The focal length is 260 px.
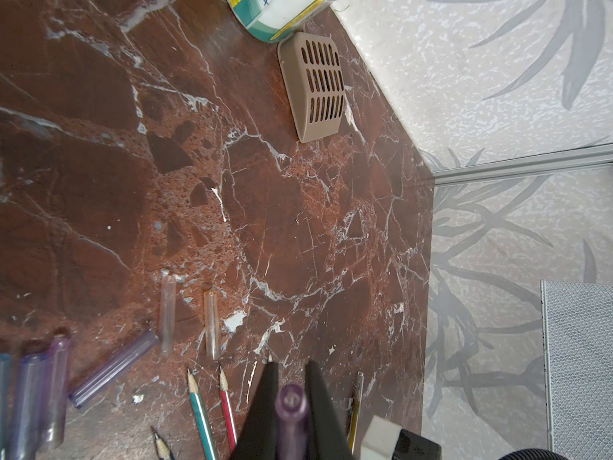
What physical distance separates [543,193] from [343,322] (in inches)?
23.71

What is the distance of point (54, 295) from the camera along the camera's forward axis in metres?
0.12

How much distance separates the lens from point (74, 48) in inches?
5.21

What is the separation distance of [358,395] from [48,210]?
1.258 ft

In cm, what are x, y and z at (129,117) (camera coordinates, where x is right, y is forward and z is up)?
(-11.1, 15.3, 6.6)

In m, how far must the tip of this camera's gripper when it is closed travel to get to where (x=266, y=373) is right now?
0.01

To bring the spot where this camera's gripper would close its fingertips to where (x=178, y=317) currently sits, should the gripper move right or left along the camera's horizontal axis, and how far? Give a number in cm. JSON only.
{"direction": "left", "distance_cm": 8.4}

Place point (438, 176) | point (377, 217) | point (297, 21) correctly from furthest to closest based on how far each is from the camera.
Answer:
point (438, 176), point (377, 217), point (297, 21)

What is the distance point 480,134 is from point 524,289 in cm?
33.8

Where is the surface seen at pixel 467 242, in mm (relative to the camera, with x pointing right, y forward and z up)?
(416, 698, -29)

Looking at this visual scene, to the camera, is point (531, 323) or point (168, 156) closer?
point (168, 156)

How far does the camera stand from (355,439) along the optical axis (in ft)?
1.17

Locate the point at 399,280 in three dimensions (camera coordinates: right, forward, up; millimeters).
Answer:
(173, 501, -90)

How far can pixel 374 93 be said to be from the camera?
433 millimetres

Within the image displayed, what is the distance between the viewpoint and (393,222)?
1.592 feet

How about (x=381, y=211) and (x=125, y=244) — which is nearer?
(x=125, y=244)

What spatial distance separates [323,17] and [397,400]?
0.58m

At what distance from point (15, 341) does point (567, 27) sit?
63.8 cm

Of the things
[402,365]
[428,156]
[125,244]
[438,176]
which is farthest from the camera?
[438,176]

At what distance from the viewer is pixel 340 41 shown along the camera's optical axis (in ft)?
1.15

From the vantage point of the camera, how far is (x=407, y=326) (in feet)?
1.75

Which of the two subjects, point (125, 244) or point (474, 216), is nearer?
point (125, 244)

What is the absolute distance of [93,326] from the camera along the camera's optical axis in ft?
0.45

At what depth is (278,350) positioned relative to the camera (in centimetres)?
24.9

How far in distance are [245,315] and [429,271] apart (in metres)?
0.57

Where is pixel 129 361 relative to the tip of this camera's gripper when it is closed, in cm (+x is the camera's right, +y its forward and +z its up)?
(-9.9, 5.0, -2.2)

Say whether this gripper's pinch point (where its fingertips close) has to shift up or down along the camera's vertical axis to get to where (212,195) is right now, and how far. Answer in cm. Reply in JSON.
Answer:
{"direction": "up", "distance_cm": 7.6}
